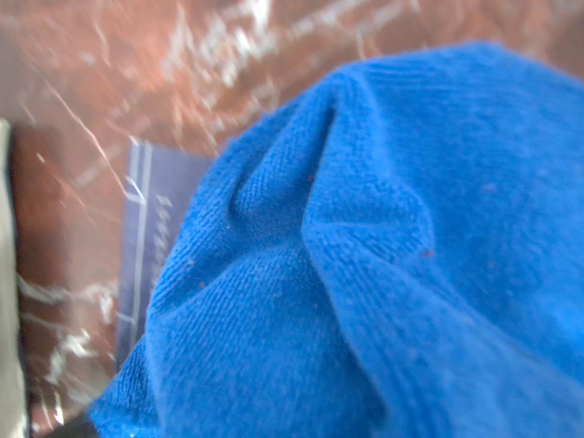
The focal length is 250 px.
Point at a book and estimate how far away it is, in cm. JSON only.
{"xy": [165, 172], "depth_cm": 9.8}
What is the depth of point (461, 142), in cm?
7.2
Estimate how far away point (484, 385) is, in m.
0.069
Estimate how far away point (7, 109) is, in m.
0.105
